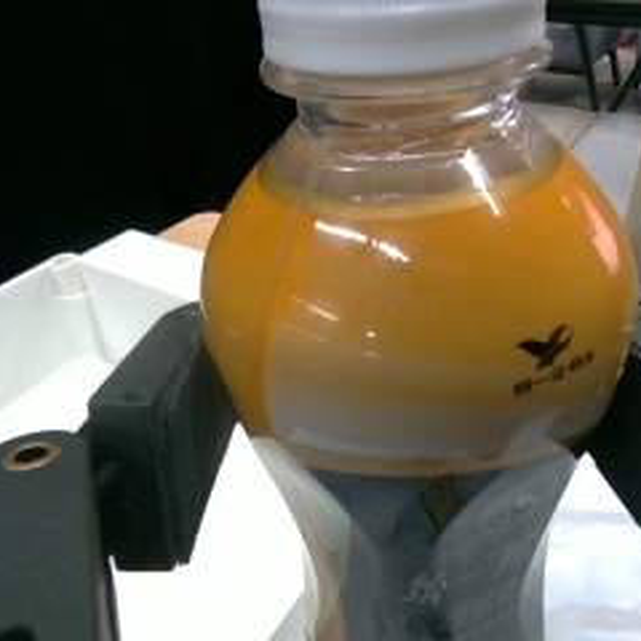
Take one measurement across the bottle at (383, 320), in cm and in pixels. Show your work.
Real size: about 5.8 cm
Endpoints: (204, 320), (631, 320)
Size in pixels = 631 - 204 = 427 px
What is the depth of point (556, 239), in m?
0.069
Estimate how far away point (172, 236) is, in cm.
63.2
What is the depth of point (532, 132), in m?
0.074
